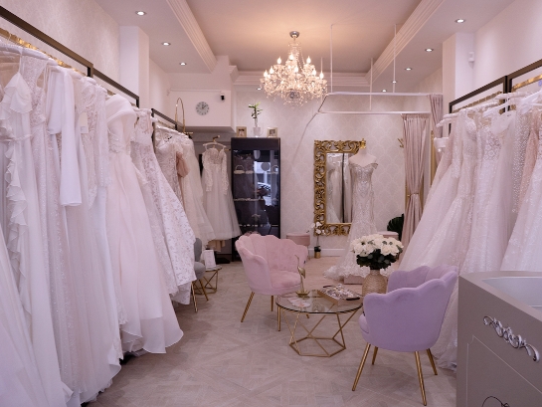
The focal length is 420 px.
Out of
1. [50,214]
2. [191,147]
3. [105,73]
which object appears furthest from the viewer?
[191,147]

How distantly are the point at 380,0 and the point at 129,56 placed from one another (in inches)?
105

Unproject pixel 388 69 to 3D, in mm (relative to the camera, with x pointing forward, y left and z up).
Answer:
(6230, -1742, 1991)

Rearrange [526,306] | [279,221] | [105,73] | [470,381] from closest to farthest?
[526,306], [470,381], [105,73], [279,221]

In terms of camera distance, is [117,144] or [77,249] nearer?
[77,249]

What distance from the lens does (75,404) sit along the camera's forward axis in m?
2.22

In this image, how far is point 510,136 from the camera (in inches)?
117

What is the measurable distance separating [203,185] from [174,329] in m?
4.01

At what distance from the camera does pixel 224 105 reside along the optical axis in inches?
260

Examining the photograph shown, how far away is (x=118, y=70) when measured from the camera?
4487 mm

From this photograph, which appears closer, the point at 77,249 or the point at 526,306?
the point at 526,306

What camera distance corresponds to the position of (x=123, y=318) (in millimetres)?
2676

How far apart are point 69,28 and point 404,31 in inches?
142

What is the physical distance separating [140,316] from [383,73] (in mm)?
5131

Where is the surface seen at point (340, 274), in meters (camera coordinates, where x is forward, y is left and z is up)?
(5.83, -0.96, -0.98)

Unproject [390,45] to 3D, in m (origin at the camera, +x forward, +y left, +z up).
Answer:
(5.58, -1.59, 2.10)

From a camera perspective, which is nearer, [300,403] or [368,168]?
[300,403]

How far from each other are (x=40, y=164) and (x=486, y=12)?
4094mm

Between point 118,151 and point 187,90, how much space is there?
12.5ft

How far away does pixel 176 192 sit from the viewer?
464 centimetres

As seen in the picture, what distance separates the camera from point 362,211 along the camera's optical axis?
5.90m

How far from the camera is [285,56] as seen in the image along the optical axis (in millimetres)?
6500

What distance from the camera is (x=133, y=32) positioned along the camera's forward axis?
4457mm
